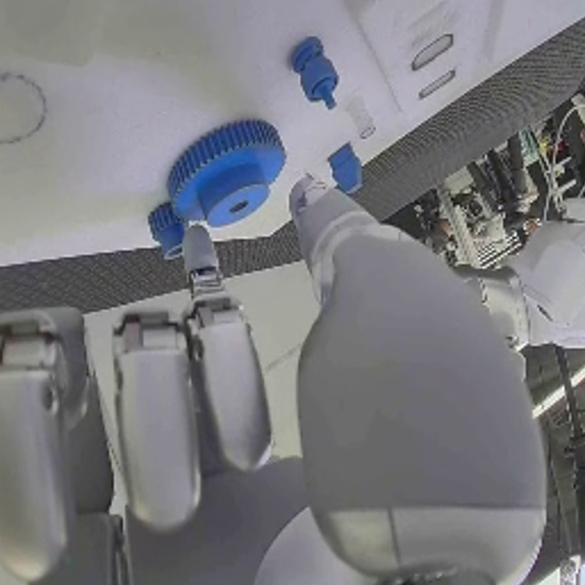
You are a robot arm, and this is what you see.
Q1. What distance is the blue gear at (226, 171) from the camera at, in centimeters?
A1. 13.4 centimeters.

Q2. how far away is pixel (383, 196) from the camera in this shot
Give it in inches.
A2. 17.2 inches.

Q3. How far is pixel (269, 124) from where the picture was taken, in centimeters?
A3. 13.9 centimeters.

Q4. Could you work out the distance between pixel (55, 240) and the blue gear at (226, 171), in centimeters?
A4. 9.1 centimeters.

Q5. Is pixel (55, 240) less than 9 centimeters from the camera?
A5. No.

